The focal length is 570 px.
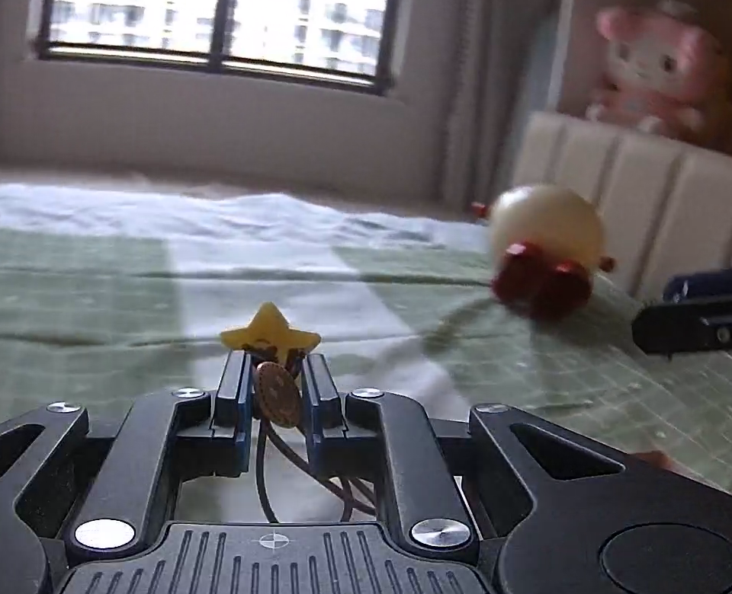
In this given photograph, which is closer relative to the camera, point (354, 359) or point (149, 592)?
point (149, 592)

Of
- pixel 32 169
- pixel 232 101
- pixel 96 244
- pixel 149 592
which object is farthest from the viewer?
pixel 232 101

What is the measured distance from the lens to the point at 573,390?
700mm

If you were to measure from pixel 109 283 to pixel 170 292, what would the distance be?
0.087 metres

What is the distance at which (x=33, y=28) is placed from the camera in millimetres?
1618

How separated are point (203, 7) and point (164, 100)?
1.279 feet

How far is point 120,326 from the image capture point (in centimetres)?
63.7

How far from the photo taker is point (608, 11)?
4.136 ft

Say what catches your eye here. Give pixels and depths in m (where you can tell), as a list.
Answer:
- padded beige headboard (675, 186): 0.955 m
- pink plush (652, 71): 1.244 m
- small yellow star charm (271, 330)

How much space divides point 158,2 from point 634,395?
195.7 cm

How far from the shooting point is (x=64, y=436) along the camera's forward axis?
7.8 cm

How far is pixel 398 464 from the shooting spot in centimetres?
8.2

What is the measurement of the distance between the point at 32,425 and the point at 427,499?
0.202 ft

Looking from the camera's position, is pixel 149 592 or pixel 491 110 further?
pixel 491 110

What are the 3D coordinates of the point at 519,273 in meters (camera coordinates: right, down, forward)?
(0.251, -0.035, 0.907)

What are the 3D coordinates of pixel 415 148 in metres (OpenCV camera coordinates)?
(0.206, -0.583, 2.209)

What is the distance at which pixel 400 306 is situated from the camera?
2.803 ft

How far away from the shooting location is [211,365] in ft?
1.990
